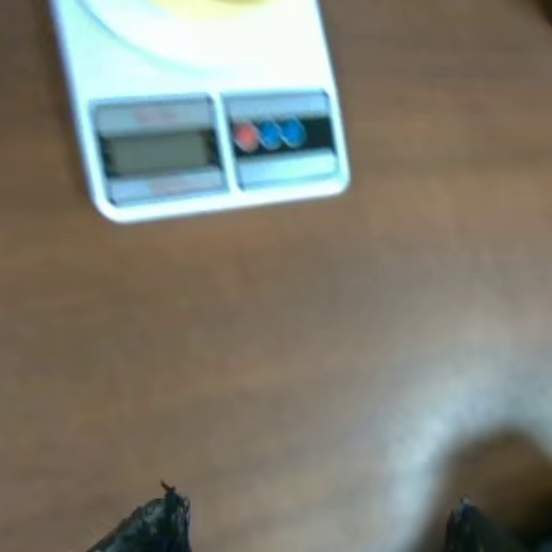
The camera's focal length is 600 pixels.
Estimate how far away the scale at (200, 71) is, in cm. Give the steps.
Real size ≈ 15.2 cm
Edge pixels: (74, 108), (330, 73)
Size in pixels = √((330 − 74)² + (108 − 73)²) = 258 px
Depth = focal length × real size ÷ size in pixels = 600 × 15.2 ÷ 258 = 35.3 cm
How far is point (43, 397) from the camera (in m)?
0.320
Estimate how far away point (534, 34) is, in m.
0.468
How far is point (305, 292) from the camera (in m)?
0.380
